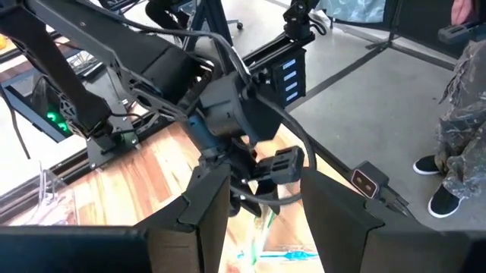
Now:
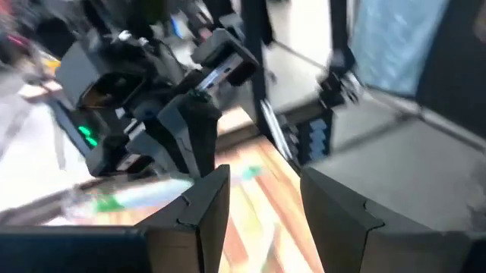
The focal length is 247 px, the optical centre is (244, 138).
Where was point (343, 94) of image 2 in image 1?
[311, 27]
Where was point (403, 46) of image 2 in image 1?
out of view
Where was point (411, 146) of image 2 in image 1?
[384, 75]
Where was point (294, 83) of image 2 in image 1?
[263, 27]
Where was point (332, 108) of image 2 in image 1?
[302, 44]
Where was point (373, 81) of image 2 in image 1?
[342, 14]
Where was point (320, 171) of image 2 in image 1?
[300, 113]
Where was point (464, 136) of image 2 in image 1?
[433, 57]
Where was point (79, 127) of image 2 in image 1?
[41, 112]
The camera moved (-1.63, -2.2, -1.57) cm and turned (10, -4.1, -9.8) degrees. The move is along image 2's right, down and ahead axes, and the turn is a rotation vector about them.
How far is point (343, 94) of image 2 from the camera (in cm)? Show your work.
Same point in image 1: (311, 27)
Lens distortion: small
Corrected for the turn = (311, 27) rotated by (-10, 4.1, 9.8) degrees = (340, 87)
Shift in y = 87 - 94 = -7 px, too small to triangulate
Estimated depth: about 74.5 cm
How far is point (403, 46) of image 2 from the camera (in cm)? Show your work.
Same point in image 1: out of view, so can't triangulate
Estimated depth: about 185.1 cm
